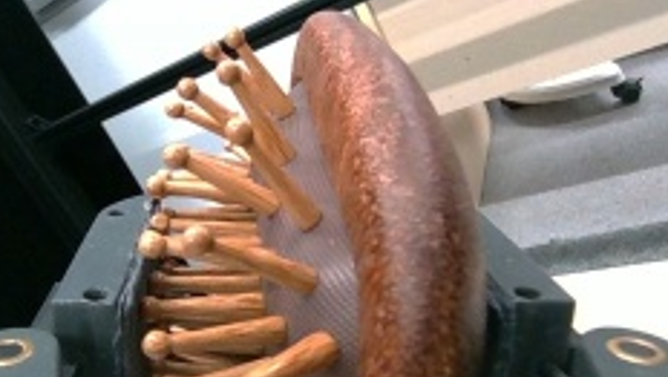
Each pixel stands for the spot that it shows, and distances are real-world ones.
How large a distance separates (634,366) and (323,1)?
37.43 inches

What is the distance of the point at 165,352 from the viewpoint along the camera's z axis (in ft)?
0.271

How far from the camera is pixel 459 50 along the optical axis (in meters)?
1.310

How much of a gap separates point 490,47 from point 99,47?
0.884 m

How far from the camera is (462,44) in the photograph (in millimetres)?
1302

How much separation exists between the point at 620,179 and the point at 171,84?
995mm

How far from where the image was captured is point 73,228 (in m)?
1.390

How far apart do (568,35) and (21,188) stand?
47.95 inches

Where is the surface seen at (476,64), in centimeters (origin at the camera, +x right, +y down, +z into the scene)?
(27.6, -24.7, 132.0)

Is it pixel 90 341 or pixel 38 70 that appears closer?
pixel 90 341

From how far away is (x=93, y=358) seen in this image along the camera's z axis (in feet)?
0.251

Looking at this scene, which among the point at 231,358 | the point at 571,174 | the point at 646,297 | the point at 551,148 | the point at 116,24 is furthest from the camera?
the point at 551,148

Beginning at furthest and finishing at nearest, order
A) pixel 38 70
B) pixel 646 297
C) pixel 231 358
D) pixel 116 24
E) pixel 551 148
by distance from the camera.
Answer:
pixel 551 148
pixel 116 24
pixel 38 70
pixel 646 297
pixel 231 358

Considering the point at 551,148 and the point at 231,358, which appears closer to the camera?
the point at 231,358

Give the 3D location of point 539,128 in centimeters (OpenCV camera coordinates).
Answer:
(54.6, -16.3, 181.6)

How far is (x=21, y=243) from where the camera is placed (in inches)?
53.94

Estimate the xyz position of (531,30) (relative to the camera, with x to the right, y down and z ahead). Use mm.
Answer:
(362, -297, 1259)

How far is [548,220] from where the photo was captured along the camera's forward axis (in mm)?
1468

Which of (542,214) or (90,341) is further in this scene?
(542,214)

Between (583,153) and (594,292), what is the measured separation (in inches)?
52.99

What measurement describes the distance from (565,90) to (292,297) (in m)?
1.822

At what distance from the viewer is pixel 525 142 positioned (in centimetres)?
178.7

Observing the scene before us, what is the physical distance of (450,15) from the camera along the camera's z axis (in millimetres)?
1272
